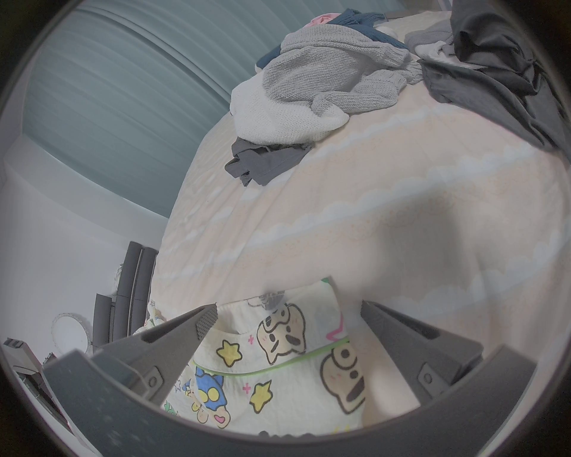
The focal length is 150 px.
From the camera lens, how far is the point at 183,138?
104.6 centimetres

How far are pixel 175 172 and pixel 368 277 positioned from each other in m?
1.780

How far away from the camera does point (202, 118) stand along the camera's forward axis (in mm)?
951

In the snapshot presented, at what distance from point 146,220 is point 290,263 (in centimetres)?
216.3

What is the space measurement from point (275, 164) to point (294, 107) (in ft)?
0.229

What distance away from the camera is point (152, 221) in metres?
1.537

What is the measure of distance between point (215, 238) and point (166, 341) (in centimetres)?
18.5

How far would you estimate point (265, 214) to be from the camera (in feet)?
0.545

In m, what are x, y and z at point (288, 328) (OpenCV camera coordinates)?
(0.002, 0.069, 0.095)

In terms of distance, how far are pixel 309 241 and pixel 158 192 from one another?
6.502 ft

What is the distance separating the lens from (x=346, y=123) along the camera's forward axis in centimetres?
14.9

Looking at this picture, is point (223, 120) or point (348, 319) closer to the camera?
point (348, 319)

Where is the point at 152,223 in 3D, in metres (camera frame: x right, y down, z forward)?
(-1.635, -0.057, 1.526)

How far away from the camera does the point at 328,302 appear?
0.294 feet

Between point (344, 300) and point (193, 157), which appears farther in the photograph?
point (193, 157)

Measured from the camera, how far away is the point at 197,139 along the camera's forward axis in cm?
109.2

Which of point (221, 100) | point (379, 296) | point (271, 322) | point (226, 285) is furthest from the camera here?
point (221, 100)

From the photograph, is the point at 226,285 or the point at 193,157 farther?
the point at 193,157

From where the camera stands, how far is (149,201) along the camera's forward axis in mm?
1456

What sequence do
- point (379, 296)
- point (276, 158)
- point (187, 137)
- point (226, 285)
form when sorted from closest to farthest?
point (379, 296) → point (226, 285) → point (276, 158) → point (187, 137)

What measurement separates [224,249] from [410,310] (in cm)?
19.3

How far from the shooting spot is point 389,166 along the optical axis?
104 millimetres

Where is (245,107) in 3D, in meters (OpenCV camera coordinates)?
(-0.051, -0.156, 0.163)
